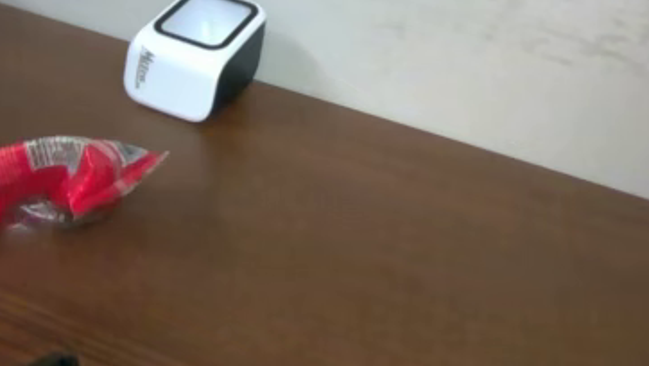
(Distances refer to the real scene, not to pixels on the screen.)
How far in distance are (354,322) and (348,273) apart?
45mm

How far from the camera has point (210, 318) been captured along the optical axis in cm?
33.8

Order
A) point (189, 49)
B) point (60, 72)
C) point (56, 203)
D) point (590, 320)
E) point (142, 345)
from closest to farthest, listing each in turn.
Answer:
point (142, 345), point (56, 203), point (590, 320), point (189, 49), point (60, 72)

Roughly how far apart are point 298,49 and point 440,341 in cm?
37.5

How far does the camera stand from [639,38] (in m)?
0.523

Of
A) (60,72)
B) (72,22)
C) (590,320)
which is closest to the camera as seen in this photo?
(590,320)

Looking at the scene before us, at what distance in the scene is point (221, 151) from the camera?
50.2cm

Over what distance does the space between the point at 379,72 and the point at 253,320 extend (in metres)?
0.347

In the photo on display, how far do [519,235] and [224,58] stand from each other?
29.6cm

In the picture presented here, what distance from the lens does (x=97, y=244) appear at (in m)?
0.372

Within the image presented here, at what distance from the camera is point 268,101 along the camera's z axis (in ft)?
1.998

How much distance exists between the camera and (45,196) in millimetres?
358

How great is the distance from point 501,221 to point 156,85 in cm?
32.7

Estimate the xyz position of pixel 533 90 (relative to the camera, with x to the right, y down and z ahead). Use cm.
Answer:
(21.2, -9.4, 57.3)

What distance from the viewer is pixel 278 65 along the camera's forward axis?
63.9 cm

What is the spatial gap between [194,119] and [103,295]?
0.229m

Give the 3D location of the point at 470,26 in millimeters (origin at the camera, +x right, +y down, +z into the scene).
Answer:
(145, -155, 562)

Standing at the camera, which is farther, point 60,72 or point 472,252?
point 60,72

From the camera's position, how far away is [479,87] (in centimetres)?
58.8

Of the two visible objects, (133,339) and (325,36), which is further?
(325,36)

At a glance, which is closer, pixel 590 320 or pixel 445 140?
pixel 590 320

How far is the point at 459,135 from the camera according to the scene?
61.8 cm

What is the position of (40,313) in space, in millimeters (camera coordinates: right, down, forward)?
(-149, 68, 318)
